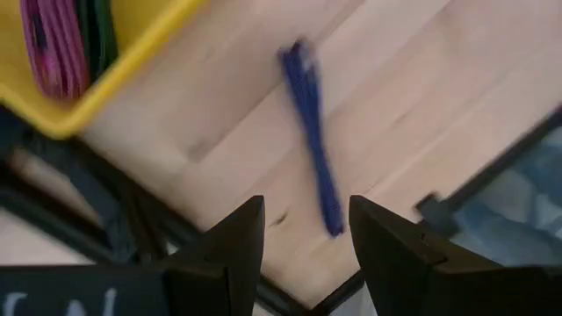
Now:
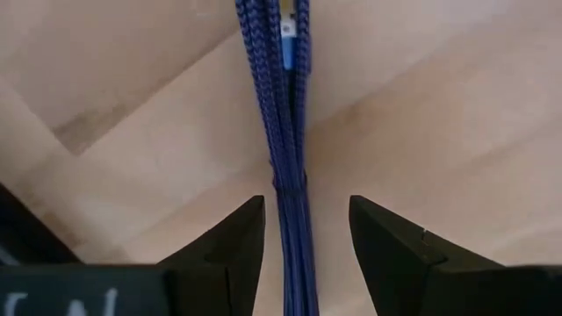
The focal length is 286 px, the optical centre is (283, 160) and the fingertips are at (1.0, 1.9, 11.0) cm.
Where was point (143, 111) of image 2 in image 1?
[234, 133]
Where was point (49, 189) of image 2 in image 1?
[182, 187]
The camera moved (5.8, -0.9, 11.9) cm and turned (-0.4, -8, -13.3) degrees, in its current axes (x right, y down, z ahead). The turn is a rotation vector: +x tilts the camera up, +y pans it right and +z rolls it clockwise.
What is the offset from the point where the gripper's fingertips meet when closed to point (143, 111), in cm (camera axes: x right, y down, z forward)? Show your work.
Same point in image 1: (234, 133)
Lens distortion: small
Corrected for the turn = (234, 133) rotated by (0.4, 8, 13.3) degrees = (282, 125)
Disparity in x = 282 − 143 = 139 px
Pixels from centre = 282 − 283 = -1 px
Depth = (focal length × move right − pixels from centre × move ahead) ÷ disparity = (286 × 5.8 − (-1) × 11.9) ÷ 139 = (1658.8 − (-11.9)) ÷ 139 = 1670.7 ÷ 139 = 12.0 cm
Right of the camera = (x − centre x) × depth ÷ focal length = (143 − 283) × 12.0 ÷ 286 = -5.9 cm
Down from the camera = (y − centre y) × depth ÷ focal length = (111 − 160) × 12.0 ÷ 286 = -2.1 cm
From the fingertips = (right, down, depth) − fingertips = (-5.9, -2.1, 12.0) − (1.0, 1.9, 11.0) = (-6.9, -4.0, 1.0) cm
Between the fingers? no
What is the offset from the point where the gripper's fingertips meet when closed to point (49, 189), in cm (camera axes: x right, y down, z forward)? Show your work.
Same point in image 1: (182, 187)
Lens distortion: small
Corrected for the turn = (182, 187) rotated by (0.4, 8, 13.3) degrees = (222, 165)
Disparity in x = 222 − 49 = 173 px
Pixels from centre = 222 − 283 = -61 px
Depth = (focal length × move right − pixels from centre × move ahead) ÷ disparity = (286 × 5.8 − (-61) × 11.9) ÷ 173 = (1658.8 − (-725.9)) ÷ 173 = 2384.7 ÷ 173 = 13.8 cm
Right of the camera ≈ -11.5 cm
Down from the camera ≈ 1.4 cm
From the fingertips = (right, down, depth) − fingertips = (-11.5, 1.4, 13.8) − (1.0, 1.9, 11.0) = (-12.5, -0.5, 2.8) cm
Between the fingers? no
